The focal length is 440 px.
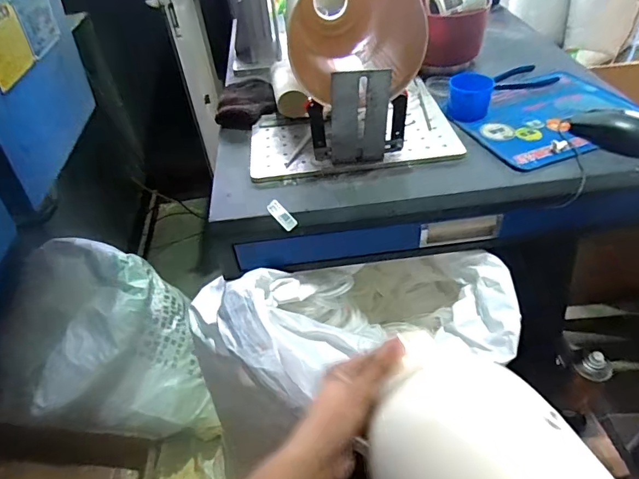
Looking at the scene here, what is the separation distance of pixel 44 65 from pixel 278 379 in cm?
51.2

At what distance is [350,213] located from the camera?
55.0 centimetres

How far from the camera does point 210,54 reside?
1.414 metres

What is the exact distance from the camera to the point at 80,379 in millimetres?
839

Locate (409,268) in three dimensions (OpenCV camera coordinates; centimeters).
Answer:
(13.7, 4.4, 66.6)

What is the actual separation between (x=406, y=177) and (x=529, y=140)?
7.35 inches

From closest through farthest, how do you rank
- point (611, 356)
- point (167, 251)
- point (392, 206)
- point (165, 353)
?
point (392, 206), point (165, 353), point (611, 356), point (167, 251)

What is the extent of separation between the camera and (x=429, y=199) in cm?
56.6

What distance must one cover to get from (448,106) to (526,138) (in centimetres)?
12.9

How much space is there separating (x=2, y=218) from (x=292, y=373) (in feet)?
1.187

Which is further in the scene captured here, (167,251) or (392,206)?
(167,251)

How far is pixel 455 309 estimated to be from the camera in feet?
1.917

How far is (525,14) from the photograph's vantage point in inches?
92.63

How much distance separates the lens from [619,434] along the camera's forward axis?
84.8cm

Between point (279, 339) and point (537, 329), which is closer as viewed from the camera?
point (279, 339)

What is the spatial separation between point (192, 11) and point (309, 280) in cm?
108.2

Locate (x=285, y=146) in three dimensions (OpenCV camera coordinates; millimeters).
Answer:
(-50, -136, 636)

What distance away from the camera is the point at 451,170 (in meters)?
0.580

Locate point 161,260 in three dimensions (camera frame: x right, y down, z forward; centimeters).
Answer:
(-54.2, 7.0, 149.6)

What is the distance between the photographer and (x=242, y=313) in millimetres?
482

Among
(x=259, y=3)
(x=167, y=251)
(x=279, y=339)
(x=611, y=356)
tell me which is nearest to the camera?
(x=279, y=339)

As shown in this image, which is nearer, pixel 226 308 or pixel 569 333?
pixel 226 308

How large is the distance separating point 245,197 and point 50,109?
0.978 ft
